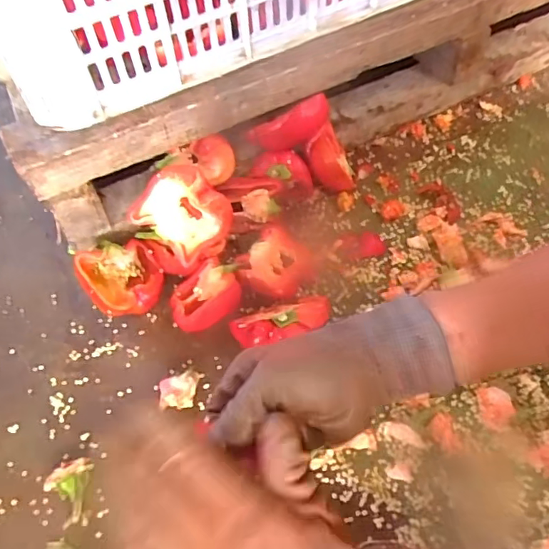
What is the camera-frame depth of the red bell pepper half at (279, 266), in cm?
57.1
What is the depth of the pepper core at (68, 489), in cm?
46.6
